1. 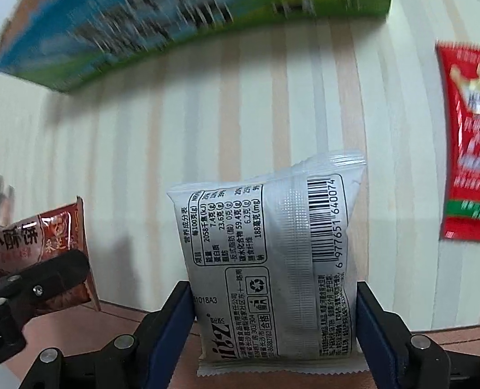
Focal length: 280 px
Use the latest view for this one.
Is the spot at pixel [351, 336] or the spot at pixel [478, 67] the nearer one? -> Comparing the spot at pixel [351, 336] and the spot at pixel [478, 67], the smaller distance from the camera belongs to the spot at pixel [351, 336].
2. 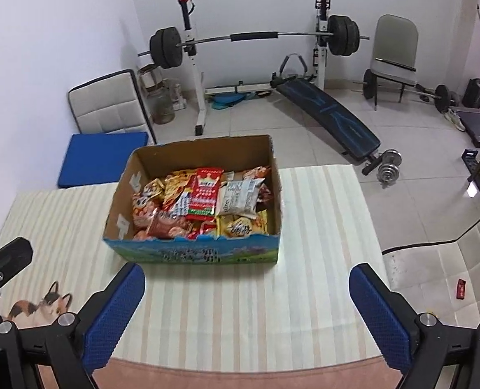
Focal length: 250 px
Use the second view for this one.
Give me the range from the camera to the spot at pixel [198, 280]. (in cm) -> The spot at pixel [198, 280] is at a depth of 46.2 cm.
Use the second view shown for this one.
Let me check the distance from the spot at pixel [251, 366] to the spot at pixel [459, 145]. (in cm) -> The estimated distance from the spot at pixel [459, 145] to the spot at pixel [251, 366] is 229.6 cm.
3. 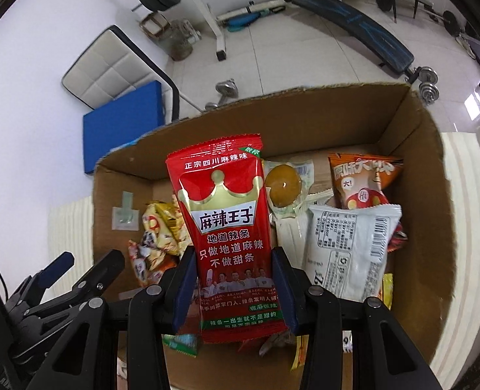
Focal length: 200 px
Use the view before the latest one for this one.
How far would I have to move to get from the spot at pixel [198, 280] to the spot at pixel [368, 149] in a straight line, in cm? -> Taking depth into account, the spot at pixel [198, 280] and the spot at pixel [368, 149] are 142.3 cm apart.
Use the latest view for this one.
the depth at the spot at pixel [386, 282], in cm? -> From the lens, the spot at pixel [386, 282] is about 14.3 cm away.
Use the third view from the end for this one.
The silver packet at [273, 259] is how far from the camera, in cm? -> The silver packet at [273, 259] is at a depth of 10.3 cm.
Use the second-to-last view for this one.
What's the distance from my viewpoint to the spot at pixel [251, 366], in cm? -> The estimated depth of the spot at pixel [251, 366] from the camera is 35.2 cm.
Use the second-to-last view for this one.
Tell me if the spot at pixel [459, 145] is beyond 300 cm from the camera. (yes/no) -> no
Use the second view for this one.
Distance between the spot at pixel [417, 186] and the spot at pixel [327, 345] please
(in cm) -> The actual distance between the spot at pixel [417, 186] and the spot at pixel [327, 345] is close to 144.0 cm.
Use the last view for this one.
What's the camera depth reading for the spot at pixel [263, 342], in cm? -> The distance from the camera to the spot at pixel [263, 342] is 17.7 cm.
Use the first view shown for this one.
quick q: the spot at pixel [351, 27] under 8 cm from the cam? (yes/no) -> no
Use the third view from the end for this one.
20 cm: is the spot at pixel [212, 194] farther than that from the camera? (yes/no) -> no
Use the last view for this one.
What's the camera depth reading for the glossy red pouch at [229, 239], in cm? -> The depth of the glossy red pouch at [229, 239] is 10.4 cm.
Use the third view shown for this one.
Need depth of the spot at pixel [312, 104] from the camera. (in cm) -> The camera is separated from the spot at pixel [312, 104] by 12.8 cm.
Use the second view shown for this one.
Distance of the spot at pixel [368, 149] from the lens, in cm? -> The distance between the camera and the spot at pixel [368, 149] comes out to 146.6 cm.
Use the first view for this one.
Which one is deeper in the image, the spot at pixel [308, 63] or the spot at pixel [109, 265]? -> Comparing the spot at pixel [308, 63] and the spot at pixel [109, 265], the more distant object is the spot at pixel [109, 265].
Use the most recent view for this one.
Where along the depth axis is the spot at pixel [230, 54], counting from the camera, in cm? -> Seen from the camera, the spot at pixel [230, 54] lies at a depth of 117.9 cm.
